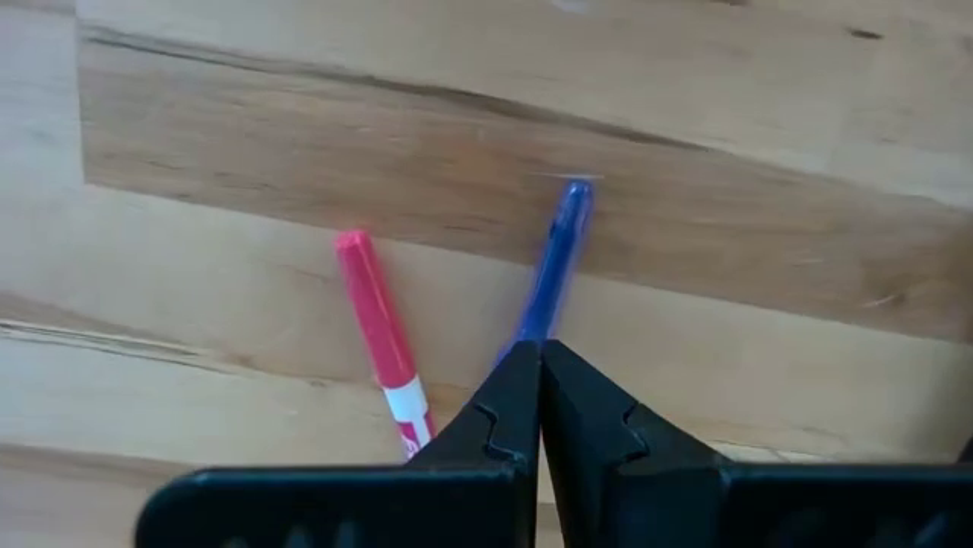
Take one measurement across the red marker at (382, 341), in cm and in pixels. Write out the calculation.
Real size ≈ 1.2 cm
Edges: (367, 347), (404, 335)
Size in pixels = √((404 − 367)² + (347 − 335)²) = 39 px
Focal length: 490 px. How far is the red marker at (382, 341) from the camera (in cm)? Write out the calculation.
Distance from the camera = focal length × real size ÷ size in pixels = 490 × 1.2 ÷ 39 = 15.1 cm
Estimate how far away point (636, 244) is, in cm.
15.2
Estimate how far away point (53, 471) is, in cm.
15.9
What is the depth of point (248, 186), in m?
0.135
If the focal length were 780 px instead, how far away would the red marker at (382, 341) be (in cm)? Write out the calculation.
Distance from the camera = focal length × real size ÷ size in pixels = 780 × 1.2 ÷ 39 = 24.0 cm
